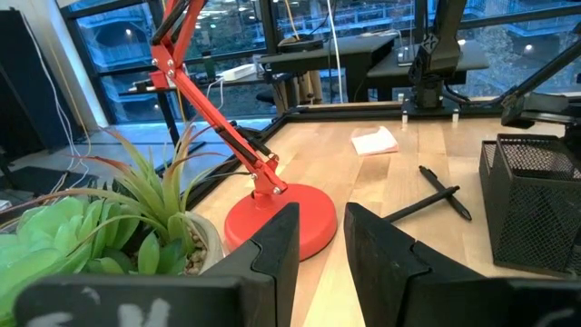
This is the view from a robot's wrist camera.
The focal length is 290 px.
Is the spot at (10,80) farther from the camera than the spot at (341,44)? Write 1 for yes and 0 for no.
1

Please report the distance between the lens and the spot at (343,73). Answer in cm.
About 111.1 centimetres.

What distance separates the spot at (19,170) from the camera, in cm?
About 353.1 centimetres.

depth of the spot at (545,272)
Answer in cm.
About 27.3 centimetres.

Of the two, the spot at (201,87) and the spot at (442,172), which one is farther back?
The spot at (201,87).

